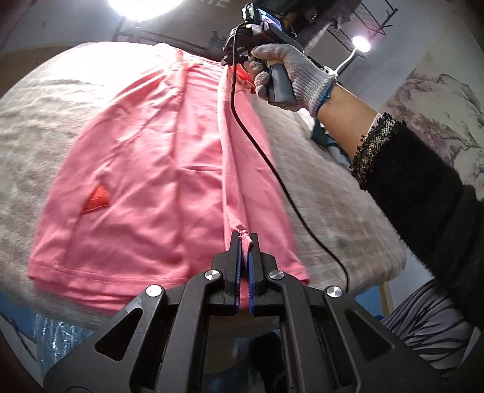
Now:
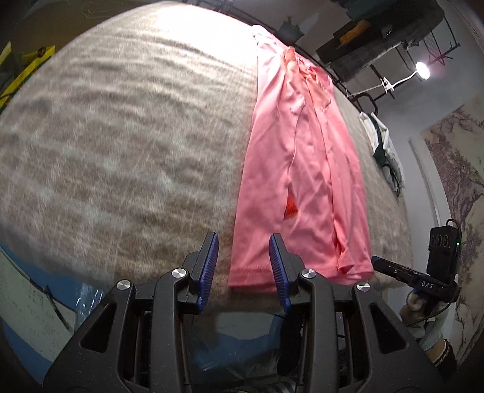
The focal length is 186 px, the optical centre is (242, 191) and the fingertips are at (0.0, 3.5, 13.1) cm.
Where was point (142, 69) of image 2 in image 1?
[30, 110]
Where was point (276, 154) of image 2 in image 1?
[97, 148]
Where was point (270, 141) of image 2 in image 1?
[91, 137]
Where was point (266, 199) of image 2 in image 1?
[67, 192]
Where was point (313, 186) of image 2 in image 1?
[146, 174]
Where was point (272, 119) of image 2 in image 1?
[104, 117]
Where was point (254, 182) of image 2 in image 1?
[60, 178]
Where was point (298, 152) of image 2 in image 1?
[137, 141]
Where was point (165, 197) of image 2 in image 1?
[11, 203]
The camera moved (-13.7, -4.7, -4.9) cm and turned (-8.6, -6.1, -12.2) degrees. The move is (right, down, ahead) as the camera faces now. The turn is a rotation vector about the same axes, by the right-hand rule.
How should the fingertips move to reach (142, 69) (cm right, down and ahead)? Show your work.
Same point in image 1: (30, 110)
Lens distortion: too large to triangulate
Estimated depth: about 15.6 cm
Right of the camera: about -11.4 cm
Down from the camera: about -14.0 cm
Offset = (right, down, depth) - fingertips = (-11.4, -14.0, 15.6) - (0.0, 3.5, 13.1) = (-11.4, -17.5, 2.5) cm
Between the fingers? no
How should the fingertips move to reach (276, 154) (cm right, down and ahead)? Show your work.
Same point in image 1: (97, 148)
Lens distortion: too large to triangulate
Estimated depth: about 18.3 cm
Right of the camera: about 3.4 cm
Down from the camera: about -3.8 cm
Offset = (right, down, depth) - fingertips = (3.4, -3.8, 18.3) - (0.0, 3.5, 13.1) = (3.4, -7.3, 5.2) cm
Between the fingers? no
